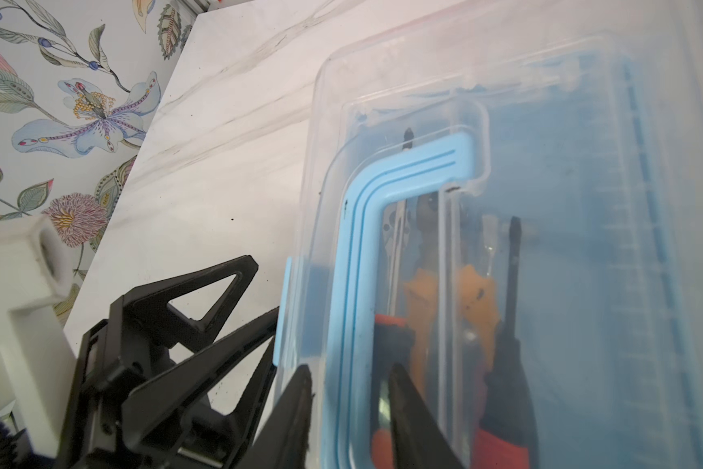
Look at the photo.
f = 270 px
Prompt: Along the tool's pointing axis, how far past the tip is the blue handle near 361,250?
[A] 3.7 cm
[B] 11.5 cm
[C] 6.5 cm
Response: A

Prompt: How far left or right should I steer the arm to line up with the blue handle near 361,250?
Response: 0.7 cm right

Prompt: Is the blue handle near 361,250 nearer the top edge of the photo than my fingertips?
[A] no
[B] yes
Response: B

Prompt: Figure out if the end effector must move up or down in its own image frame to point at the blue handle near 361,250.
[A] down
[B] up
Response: B

